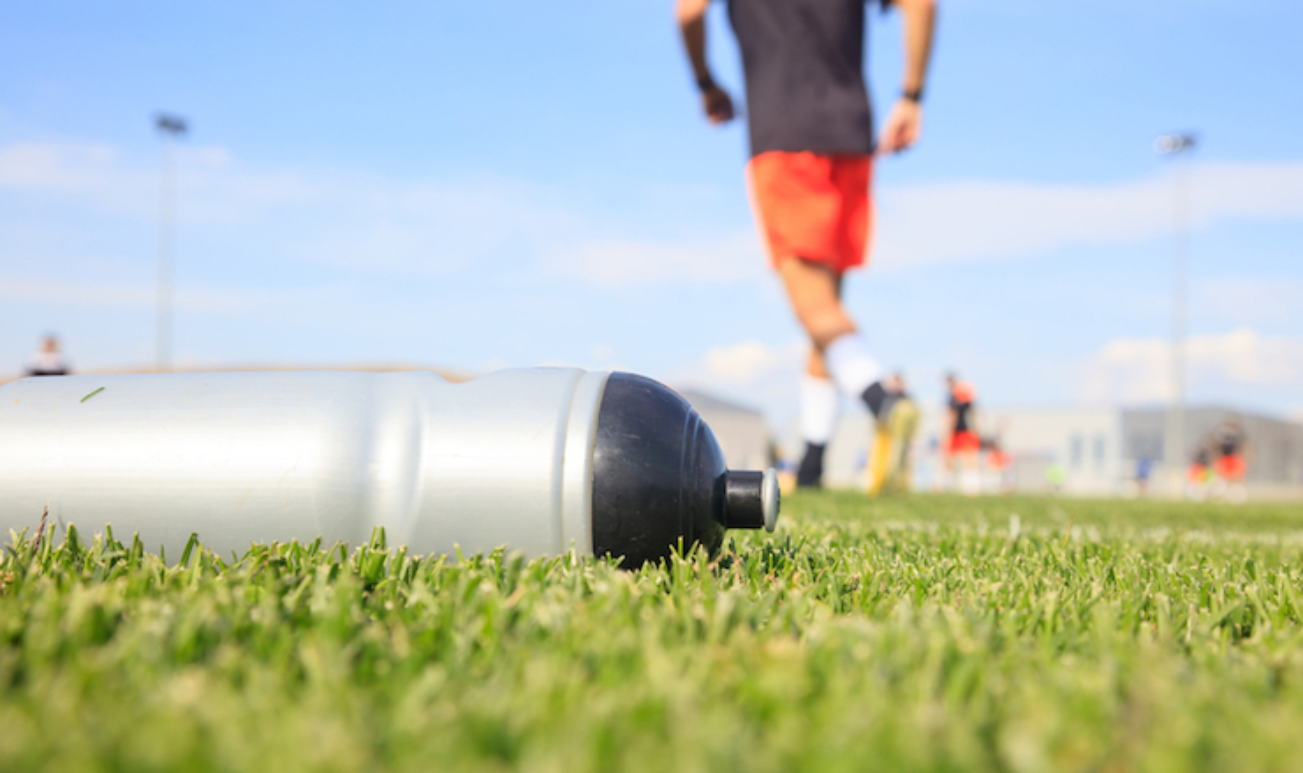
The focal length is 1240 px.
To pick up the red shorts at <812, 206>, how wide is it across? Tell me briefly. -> My estimate is 0.43m.
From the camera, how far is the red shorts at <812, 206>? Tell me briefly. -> I'd estimate 4.00m.
